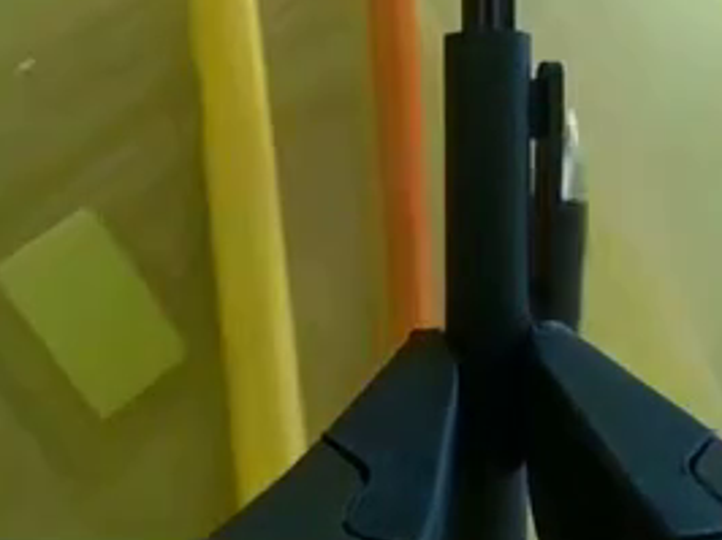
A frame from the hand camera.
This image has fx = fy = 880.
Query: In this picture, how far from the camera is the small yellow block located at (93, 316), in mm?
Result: 118 mm
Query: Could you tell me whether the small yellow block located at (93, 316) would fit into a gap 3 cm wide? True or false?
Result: True
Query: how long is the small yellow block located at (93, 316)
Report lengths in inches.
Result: 1.0 in
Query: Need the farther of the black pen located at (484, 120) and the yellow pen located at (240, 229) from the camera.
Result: The yellow pen
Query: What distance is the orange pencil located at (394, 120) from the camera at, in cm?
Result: 14.1 cm
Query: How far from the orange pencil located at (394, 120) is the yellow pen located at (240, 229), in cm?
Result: 3.2 cm
